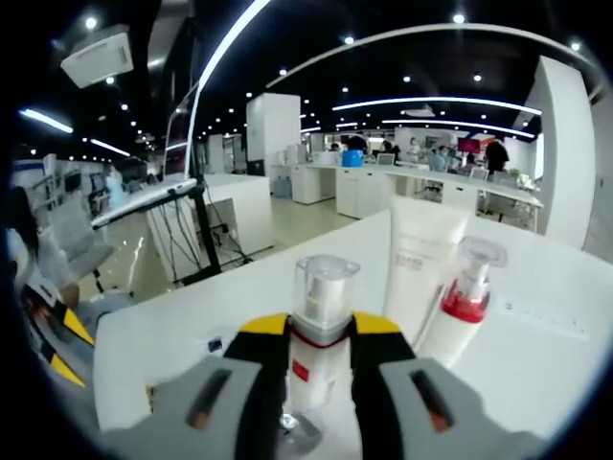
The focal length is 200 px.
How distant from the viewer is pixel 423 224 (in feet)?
0.41

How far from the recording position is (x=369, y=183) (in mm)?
2616

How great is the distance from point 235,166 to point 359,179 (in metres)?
3.98

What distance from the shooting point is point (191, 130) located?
12.89 inches

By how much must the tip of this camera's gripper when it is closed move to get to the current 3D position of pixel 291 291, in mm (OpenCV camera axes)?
(-57, 58, 194)

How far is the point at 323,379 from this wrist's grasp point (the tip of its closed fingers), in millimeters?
51

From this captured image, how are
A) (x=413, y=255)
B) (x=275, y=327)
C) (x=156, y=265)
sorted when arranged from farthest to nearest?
(x=156, y=265)
(x=413, y=255)
(x=275, y=327)

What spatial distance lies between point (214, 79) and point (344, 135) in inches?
145.25

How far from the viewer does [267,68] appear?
114.94 inches

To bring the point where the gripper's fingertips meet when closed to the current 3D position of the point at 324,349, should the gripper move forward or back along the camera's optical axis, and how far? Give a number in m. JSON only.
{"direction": "back", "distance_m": 0.038}

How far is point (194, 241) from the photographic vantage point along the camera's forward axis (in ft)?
4.92

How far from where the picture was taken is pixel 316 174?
369.0cm

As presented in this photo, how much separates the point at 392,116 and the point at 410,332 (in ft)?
19.75

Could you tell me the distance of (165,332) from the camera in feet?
0.66

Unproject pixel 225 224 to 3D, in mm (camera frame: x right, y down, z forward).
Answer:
(-981, 3, 1952)

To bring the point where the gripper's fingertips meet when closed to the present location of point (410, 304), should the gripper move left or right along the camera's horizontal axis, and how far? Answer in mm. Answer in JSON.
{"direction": "right", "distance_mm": 57}

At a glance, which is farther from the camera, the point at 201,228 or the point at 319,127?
the point at 319,127

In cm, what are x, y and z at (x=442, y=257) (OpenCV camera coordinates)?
(8.5, 2.2, 11.7)

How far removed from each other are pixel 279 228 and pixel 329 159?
1.54m

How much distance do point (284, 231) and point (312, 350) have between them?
2493mm

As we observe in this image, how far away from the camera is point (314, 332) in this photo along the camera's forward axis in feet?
0.29

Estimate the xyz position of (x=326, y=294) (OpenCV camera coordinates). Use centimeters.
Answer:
(0.3, 3.2, 8.7)

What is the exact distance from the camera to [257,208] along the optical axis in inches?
73.78

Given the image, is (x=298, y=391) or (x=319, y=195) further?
(x=319, y=195)

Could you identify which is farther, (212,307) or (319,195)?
(319,195)

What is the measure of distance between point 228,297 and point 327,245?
262 mm

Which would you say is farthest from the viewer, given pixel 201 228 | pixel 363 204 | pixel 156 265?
pixel 363 204
